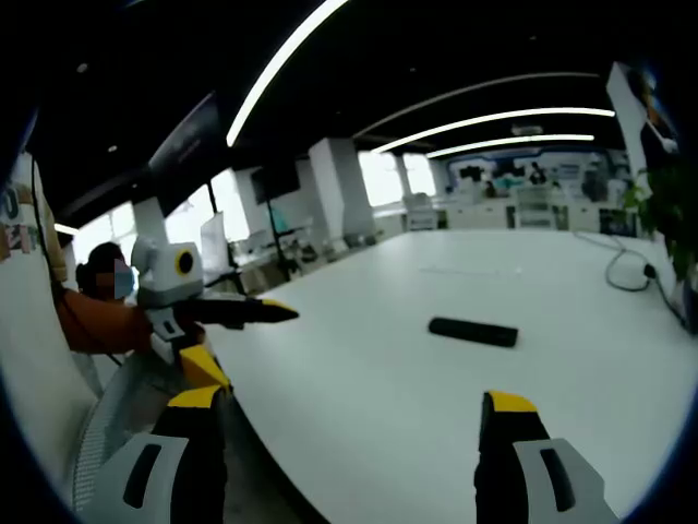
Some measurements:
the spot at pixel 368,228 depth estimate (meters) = 3.578
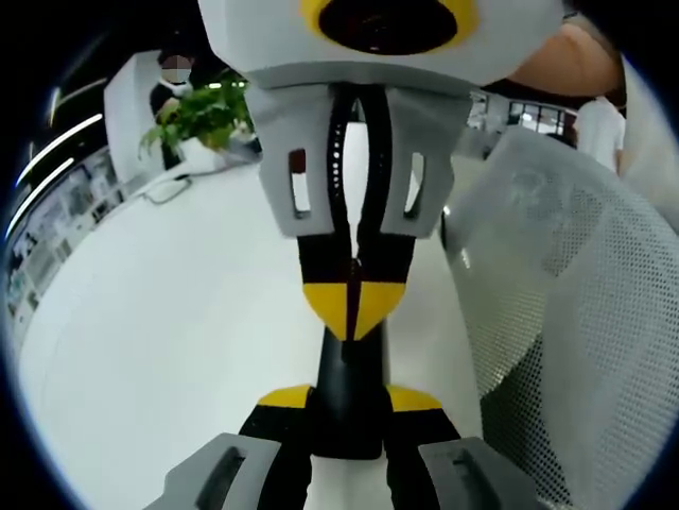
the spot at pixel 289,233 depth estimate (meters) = 0.090
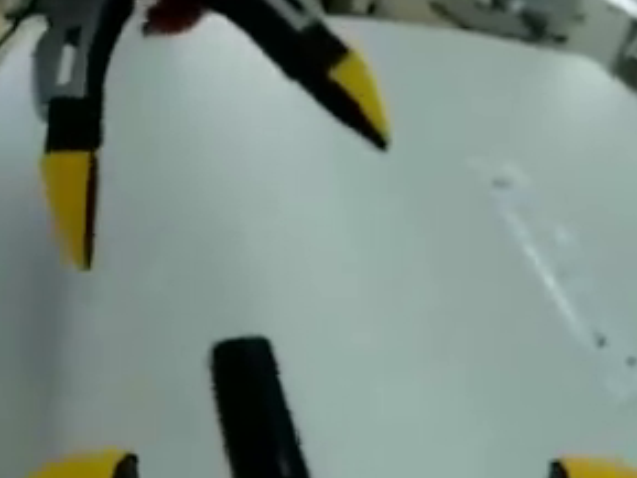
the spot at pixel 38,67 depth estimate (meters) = 0.162
